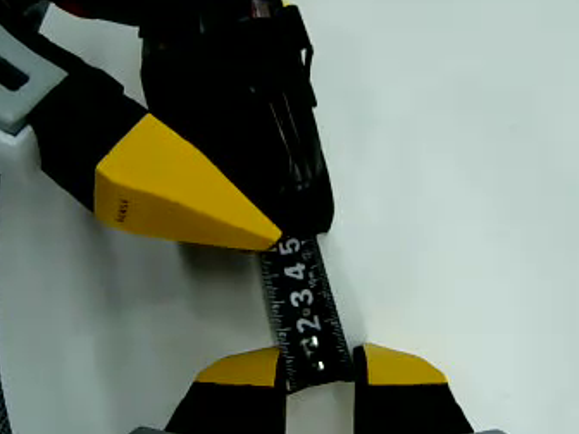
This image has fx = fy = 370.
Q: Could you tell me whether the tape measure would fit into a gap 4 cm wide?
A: Yes.
